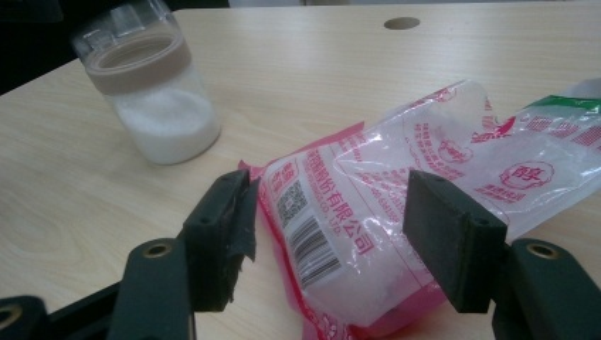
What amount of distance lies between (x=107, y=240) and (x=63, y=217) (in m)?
0.063

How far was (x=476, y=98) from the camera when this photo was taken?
186 millimetres

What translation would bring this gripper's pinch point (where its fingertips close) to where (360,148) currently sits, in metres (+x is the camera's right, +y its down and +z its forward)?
(0.024, -0.019, 0.056)

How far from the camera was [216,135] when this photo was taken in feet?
0.988

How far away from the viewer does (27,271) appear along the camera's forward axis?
22.5 cm

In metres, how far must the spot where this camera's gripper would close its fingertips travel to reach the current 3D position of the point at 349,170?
0.050

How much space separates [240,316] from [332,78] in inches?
10.66

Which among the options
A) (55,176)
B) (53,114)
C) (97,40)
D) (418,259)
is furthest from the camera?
(53,114)

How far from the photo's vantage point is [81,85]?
0.478 m

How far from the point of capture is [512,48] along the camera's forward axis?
33.4 centimetres

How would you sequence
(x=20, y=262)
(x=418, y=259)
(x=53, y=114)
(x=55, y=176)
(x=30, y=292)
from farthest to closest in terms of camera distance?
(x=53, y=114) > (x=55, y=176) > (x=20, y=262) > (x=30, y=292) > (x=418, y=259)

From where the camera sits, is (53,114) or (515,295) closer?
(515,295)

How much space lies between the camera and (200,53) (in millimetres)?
488

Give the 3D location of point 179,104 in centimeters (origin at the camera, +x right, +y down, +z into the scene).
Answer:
(-10.0, -5.5, 25.6)

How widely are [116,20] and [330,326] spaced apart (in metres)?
0.285

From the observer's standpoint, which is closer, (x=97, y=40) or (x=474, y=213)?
(x=474, y=213)

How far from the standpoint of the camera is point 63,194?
0.934ft

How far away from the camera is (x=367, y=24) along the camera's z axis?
1.500 feet

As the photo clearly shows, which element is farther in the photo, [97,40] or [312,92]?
[312,92]

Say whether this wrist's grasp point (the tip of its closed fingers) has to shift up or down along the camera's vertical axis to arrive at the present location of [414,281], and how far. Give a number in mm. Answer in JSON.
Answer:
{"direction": "down", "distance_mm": 40}

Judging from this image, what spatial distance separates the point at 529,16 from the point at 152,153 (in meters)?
0.470

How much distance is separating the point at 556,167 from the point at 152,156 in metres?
0.289

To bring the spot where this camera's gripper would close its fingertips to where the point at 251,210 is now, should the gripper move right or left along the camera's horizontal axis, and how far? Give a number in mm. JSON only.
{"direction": "left", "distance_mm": 23}

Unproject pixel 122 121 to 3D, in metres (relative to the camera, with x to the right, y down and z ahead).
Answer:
(-0.152, -0.042, 0.264)

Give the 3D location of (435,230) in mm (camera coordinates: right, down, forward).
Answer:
(36, 16, 81)

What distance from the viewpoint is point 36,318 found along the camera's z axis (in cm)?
5.1

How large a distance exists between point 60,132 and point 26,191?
4.30 inches
